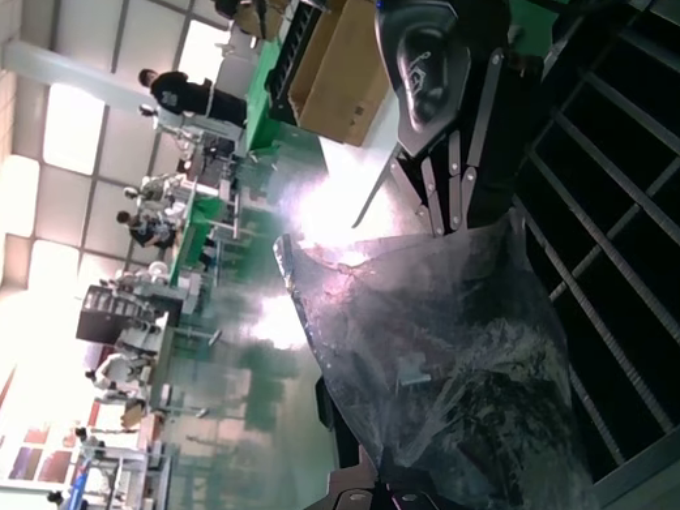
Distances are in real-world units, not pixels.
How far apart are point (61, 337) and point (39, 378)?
2.415 feet

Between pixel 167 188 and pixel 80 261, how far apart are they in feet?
10.190

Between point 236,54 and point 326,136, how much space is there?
6036mm

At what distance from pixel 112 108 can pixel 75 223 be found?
2.020 m

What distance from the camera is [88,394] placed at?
7932 millimetres

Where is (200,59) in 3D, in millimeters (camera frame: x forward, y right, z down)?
(7307, -1973, -2763)

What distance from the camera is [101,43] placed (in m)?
7.089

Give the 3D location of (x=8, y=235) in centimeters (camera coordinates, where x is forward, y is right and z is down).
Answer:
(807.6, -526.4, -31.0)

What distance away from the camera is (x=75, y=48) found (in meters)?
7.079

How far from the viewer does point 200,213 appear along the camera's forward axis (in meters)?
6.440

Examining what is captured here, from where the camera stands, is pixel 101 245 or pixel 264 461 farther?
pixel 101 245

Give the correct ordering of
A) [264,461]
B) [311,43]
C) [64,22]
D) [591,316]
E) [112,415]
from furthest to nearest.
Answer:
[112,415], [64,22], [264,461], [311,43], [591,316]

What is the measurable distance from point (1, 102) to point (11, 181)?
1.352 meters

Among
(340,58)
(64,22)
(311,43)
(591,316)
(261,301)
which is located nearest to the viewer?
(591,316)

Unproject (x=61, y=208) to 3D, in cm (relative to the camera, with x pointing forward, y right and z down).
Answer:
(801.1, -435.9, -73.5)

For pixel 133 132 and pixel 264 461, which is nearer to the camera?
pixel 264 461

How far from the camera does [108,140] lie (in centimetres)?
761.2

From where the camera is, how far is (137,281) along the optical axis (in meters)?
7.330

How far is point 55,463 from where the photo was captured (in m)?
7.294

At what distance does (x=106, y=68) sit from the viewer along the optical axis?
7.253m

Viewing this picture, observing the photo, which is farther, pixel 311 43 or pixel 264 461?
pixel 264 461

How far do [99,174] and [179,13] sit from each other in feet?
8.710

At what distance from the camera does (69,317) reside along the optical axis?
8431mm
